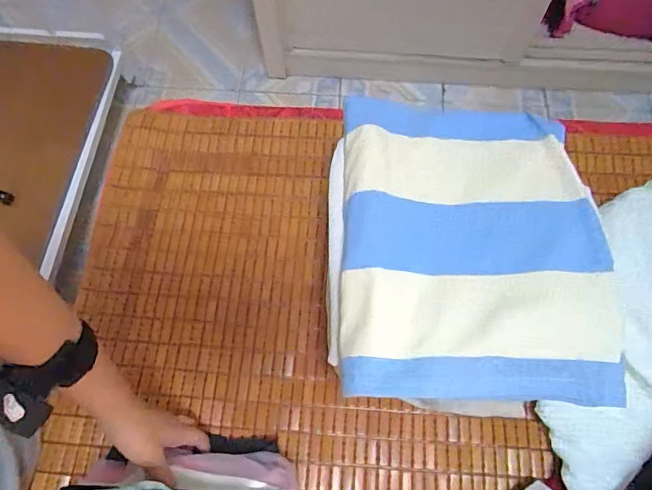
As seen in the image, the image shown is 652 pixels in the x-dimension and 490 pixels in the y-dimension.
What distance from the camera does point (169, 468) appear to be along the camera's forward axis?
470 millimetres

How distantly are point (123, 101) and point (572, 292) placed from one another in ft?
4.577

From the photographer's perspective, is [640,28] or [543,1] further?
[640,28]

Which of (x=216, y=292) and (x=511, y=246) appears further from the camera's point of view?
(x=216, y=292)

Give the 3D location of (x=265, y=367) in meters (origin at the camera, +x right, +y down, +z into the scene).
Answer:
(-0.080, 0.161, 0.608)

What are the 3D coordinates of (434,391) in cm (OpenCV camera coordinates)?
(9.1, 12.3, 38.7)

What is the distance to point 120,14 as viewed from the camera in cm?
148.7

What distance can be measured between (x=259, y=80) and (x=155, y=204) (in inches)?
34.00

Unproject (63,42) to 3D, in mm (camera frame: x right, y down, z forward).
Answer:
(-711, -548, 1246)

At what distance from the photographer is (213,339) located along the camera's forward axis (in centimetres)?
62.2

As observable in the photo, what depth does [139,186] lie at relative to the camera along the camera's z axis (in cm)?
70.4

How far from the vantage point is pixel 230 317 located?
25.07 inches

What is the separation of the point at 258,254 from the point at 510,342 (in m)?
0.376

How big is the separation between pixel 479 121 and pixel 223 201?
0.375 metres

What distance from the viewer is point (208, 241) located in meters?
0.668

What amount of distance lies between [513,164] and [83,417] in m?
0.596

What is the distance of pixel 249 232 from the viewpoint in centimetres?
67.2

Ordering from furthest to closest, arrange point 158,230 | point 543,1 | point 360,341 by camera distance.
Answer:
point 543,1 → point 158,230 → point 360,341

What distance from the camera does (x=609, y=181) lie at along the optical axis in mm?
708

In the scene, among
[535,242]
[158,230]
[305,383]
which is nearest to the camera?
[535,242]

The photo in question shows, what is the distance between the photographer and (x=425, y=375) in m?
0.389

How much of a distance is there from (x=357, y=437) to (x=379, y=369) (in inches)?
8.84

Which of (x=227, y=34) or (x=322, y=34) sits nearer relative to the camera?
(x=322, y=34)
